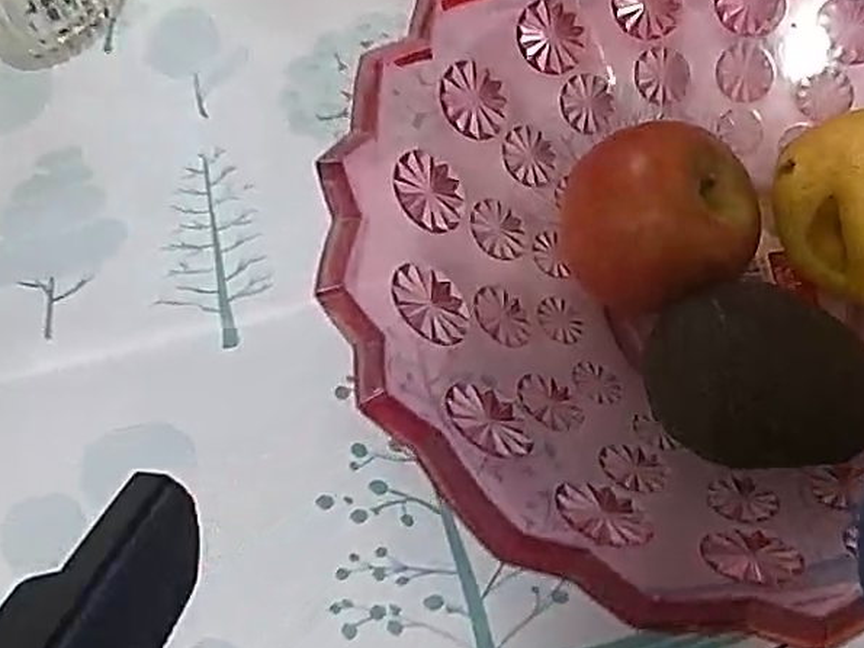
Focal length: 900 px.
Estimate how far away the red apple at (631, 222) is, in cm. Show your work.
Actual span ≈ 6.8 cm
Opposite edges: (559, 253), (748, 174)
Span in pixels = sqrt((748 - 559)^2 + (253 - 174)^2) = 205 px
Distance = focal length * actual span / span in pixels = 900 * 6.8 / 205 = 29.9 cm
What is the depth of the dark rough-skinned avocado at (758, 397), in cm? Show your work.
Actual span ≈ 5.5 cm
Opposite edges: (715, 463), (818, 308)
Span in pixels = sqrt((818 - 715)^2 + (463 - 308)^2) = 186 px
Distance = focal length * actual span / span in pixels = 900 * 5.5 / 186 = 26.6 cm
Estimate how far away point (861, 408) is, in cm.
24.9
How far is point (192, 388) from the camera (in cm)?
30.8
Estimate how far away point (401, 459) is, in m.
0.293
